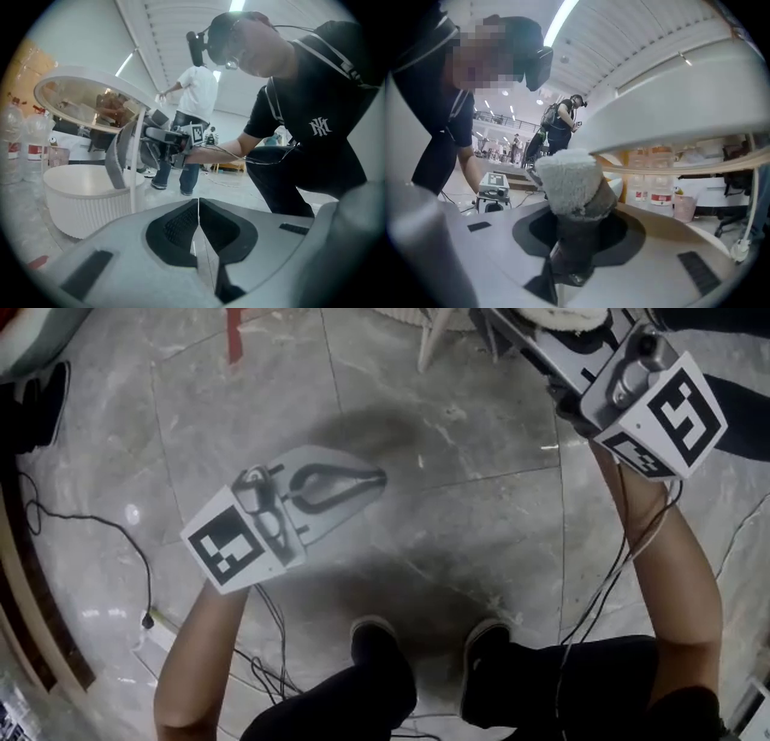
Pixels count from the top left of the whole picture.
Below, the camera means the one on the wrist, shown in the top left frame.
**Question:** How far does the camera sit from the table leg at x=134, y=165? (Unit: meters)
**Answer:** 0.18

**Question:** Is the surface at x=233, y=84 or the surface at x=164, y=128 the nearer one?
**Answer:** surface at x=164, y=128

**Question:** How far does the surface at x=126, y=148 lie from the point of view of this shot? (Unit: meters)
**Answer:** 0.18

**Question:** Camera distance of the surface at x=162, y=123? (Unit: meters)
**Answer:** 0.23

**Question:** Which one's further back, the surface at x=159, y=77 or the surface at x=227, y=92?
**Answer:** surface at x=227, y=92

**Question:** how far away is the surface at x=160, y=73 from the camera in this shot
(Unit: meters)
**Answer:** 2.38

